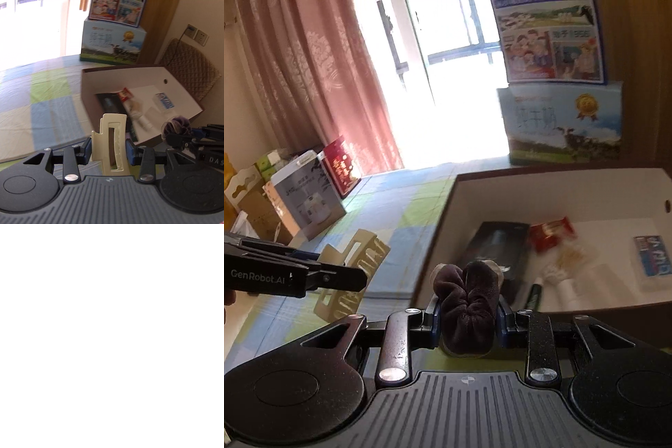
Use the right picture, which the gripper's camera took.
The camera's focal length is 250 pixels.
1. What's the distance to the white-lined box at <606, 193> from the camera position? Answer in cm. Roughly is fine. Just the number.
36
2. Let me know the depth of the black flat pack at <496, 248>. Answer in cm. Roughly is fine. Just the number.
34
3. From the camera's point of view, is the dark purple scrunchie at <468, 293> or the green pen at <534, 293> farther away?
green pen
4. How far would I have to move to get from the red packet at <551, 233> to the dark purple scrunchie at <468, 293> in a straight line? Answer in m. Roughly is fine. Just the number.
0.29
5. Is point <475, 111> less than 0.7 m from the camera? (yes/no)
no
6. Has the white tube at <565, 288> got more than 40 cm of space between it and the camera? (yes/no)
no
